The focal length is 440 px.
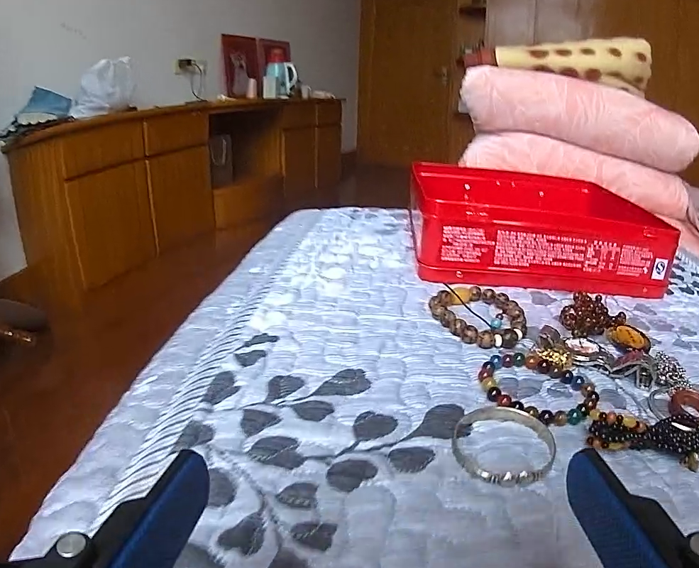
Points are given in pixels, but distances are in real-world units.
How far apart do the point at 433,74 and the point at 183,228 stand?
3.005m

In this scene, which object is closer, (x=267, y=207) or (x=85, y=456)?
(x=85, y=456)

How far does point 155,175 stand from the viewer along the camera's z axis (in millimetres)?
1584

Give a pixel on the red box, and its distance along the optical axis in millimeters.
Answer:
(541, 241), 330 millimeters

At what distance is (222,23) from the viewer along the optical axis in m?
2.275

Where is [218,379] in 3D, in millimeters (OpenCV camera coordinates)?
(-73, 51, 230)

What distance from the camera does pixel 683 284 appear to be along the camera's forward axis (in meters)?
0.375

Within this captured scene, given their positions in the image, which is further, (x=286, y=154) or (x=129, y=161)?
(x=286, y=154)

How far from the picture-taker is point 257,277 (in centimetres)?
36.5

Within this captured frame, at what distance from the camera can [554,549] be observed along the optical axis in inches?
4.98

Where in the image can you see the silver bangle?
(503, 451)

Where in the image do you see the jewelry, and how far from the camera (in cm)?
(578,372), 23.6 cm

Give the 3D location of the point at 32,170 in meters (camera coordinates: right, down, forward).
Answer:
(-1.166, -0.450, 1.255)

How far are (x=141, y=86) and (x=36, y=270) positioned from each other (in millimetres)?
1036

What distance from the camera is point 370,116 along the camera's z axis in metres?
4.171

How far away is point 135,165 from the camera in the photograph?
1.479 m

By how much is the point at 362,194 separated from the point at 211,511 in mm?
2821

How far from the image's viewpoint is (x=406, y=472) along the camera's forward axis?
17.0 cm

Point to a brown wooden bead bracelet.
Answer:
(478, 315)

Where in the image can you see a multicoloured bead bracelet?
(534, 383)

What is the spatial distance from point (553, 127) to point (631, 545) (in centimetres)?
111.0

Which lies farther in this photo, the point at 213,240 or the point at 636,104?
the point at 213,240
